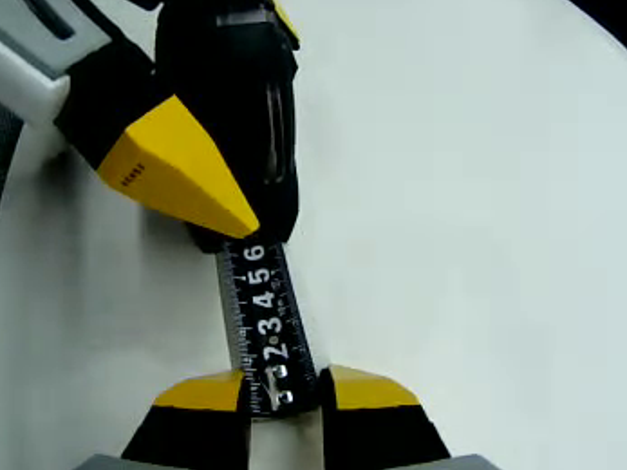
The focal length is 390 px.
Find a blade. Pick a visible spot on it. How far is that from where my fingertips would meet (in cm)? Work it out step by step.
Where the fingertips would meet: pixel (286, 367), depth ≈ 12.5 cm
Blade: pixel (264, 310), depth ≈ 13.1 cm
Forward = object depth - fingertip depth = 13.1 - 12.5 = 0.6 cm
Right of the fingertips ≈ -0.8 cm
Down from the fingertips ≈ -2.0 cm
Straight-line distance = √(forward² + right² + down²) = √(0.6² + (-0.8)² + (-2.0)²) = 2.2 cm
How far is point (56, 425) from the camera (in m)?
0.11
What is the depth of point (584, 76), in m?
0.23
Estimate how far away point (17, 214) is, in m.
0.17
